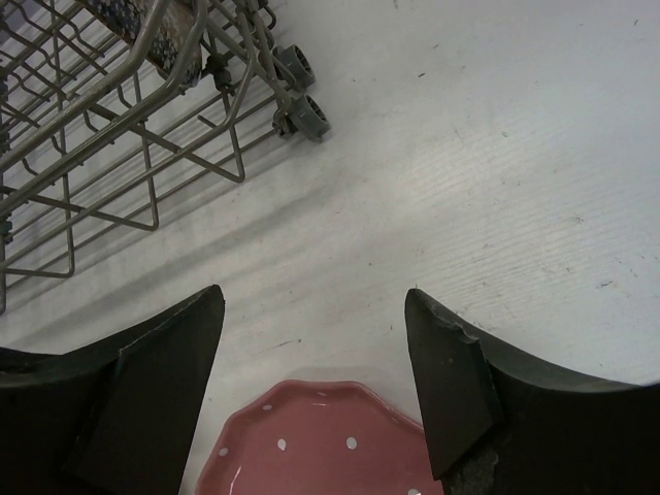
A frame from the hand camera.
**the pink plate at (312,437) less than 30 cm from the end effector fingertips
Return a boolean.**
true

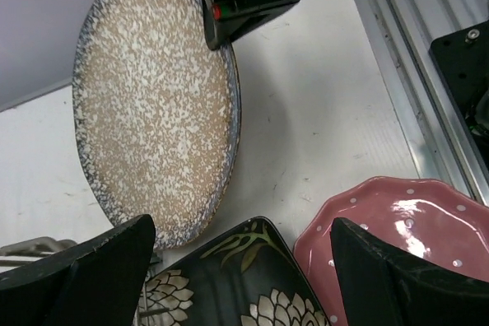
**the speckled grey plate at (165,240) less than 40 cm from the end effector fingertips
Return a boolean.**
true

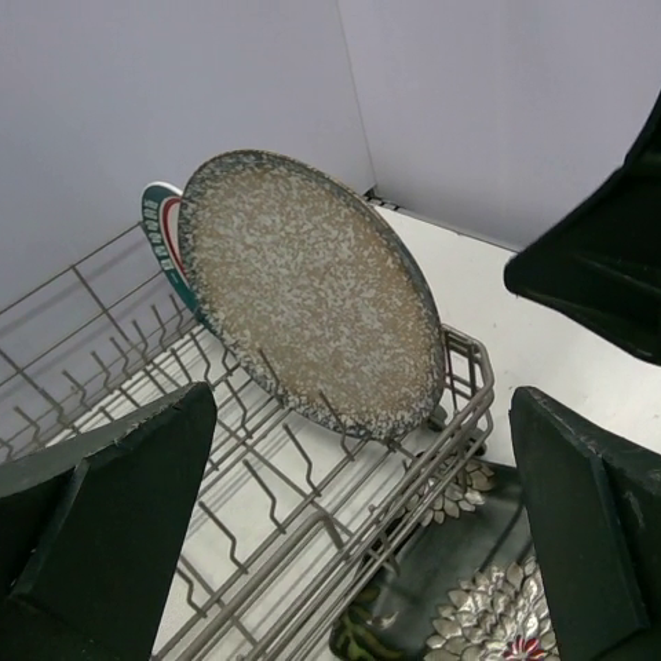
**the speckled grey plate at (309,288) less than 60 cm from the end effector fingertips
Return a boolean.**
true

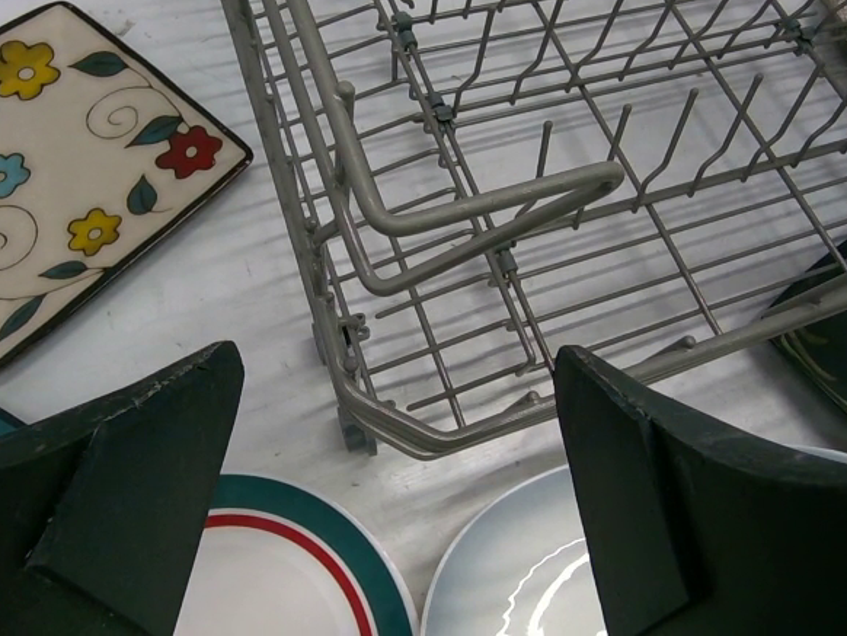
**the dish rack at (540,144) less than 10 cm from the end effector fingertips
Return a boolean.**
false

